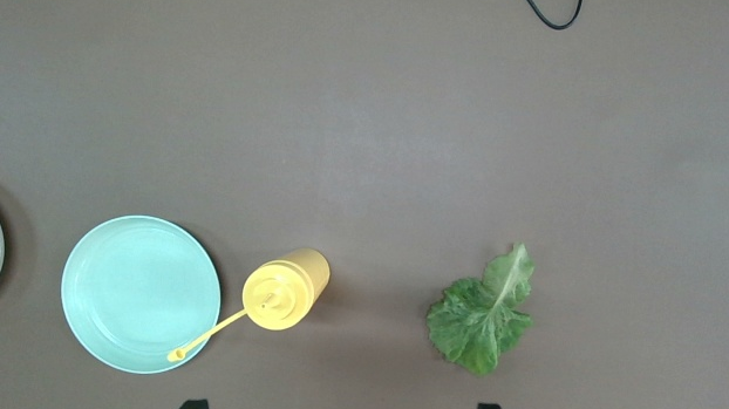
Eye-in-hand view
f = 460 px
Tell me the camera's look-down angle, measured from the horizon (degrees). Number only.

88

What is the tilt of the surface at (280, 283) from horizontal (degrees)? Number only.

20

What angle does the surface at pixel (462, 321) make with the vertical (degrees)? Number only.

81

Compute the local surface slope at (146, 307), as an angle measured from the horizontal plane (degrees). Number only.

1

